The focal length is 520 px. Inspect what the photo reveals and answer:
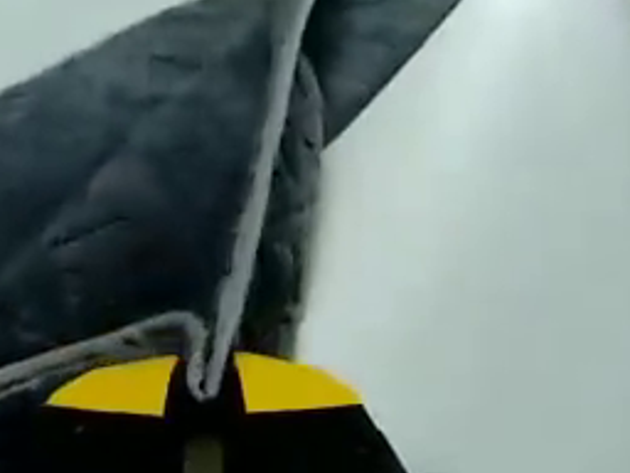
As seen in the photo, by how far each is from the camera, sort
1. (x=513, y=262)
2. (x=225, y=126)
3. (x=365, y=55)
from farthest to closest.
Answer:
(x=365, y=55), (x=225, y=126), (x=513, y=262)

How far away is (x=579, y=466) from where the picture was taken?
12.5cm

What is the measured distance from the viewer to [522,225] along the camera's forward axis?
194 mm

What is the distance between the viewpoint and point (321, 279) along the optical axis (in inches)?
6.85

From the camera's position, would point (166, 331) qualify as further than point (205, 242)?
No

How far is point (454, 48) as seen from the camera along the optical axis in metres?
0.310

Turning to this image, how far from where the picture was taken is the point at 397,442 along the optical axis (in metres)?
0.134

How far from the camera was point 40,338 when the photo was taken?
0.443 ft

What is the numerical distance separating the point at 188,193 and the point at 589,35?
0.327 m

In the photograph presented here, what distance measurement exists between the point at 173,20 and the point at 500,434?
30.5 centimetres

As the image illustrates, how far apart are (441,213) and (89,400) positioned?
0.148 meters

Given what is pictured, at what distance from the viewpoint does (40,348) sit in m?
0.131

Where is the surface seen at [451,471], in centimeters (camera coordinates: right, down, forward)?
(3.9, 6.3, 12.7)

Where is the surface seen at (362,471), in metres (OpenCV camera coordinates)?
(0.010, 0.039, 0.080)

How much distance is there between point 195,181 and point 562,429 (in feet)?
0.488

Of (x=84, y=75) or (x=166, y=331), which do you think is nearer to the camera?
(x=166, y=331)

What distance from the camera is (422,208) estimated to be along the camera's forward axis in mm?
202

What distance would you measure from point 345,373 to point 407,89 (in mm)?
171

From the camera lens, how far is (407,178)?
0.705 ft

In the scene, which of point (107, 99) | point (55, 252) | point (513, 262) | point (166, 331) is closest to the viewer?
point (166, 331)

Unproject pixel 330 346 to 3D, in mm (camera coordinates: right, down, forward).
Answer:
(6, 33, 156)

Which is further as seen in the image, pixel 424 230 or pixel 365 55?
pixel 365 55

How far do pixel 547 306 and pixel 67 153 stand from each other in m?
0.201
